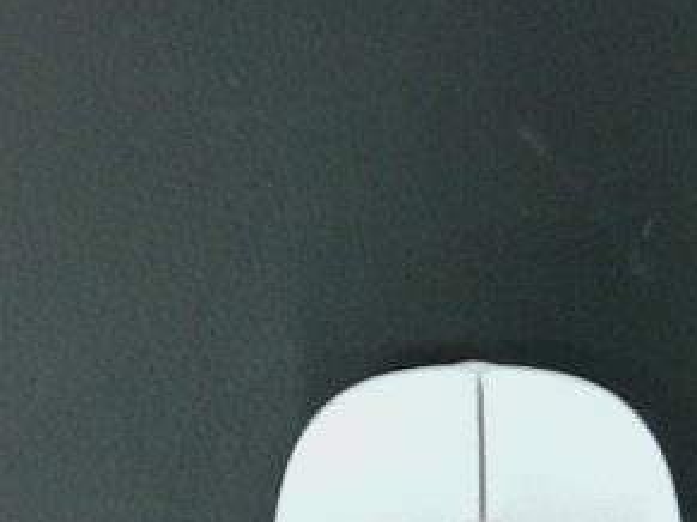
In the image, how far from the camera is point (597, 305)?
0.158 meters

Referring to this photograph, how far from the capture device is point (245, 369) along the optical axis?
0.161 m

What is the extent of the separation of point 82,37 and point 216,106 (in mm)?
20

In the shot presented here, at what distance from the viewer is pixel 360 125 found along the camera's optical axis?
0.155 m

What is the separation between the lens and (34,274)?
160 mm

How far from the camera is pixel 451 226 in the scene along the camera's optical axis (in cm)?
15.7

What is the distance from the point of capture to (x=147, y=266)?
0.522ft

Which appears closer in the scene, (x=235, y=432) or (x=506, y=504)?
(x=506, y=504)

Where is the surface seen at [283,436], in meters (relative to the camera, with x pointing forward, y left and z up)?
(0.162, 0.009, -0.026)

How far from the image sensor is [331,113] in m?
0.155

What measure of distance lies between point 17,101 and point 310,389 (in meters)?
0.056

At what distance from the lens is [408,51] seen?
0.154 meters

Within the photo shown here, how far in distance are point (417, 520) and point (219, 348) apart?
0.039 meters

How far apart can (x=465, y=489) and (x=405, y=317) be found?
0.028 m

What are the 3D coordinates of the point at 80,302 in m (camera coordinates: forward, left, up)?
(0.160, 0.037, -0.006)

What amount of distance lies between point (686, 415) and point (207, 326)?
0.071m

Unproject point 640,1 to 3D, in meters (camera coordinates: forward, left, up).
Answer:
(0.152, -0.040, 0.035)

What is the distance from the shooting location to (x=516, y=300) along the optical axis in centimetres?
15.8

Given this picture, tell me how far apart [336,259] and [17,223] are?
0.144 ft
